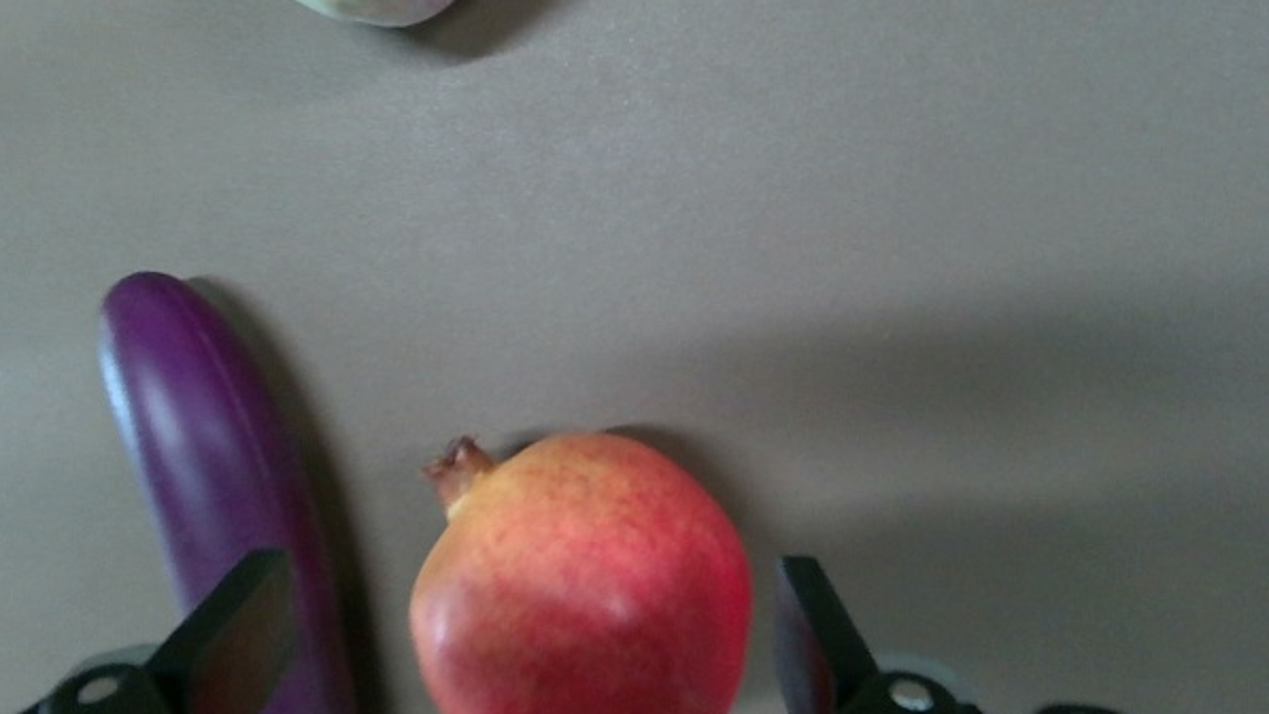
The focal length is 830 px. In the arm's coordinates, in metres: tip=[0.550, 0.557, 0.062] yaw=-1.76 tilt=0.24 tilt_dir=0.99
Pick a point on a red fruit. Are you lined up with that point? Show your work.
Red fruit: pixel (581, 598)
Going straight down, the gripper lands at: (542, 569)
Offset right in the picture ≈ 0.008 m
Offset up in the picture ≈ -0.006 m
Picture right, in the arm's axes = (cos(yaw), sin(yaw)) = (cos(-1.76), sin(-1.76)) = (-0.188, -0.982)
Picture up, in the arm's axes = (-sin(yaw), cos(yaw)) = (0.982, -0.188)
Move = offset right × picture right + offset up × picture up = 0.008 × (-0.188, -0.982) + (-0.006) × (0.982, -0.188) = (-0.007, -0.007) m
Target = tip + move = (0.550, 0.557) + (-0.007, -0.007) = (0.543, 0.550) m
Length of the move = √((-0.007)² + (-0.007)²) = 0.010 m
Lined up (within 0.02 m)? 0.010 < 0.02, so yes
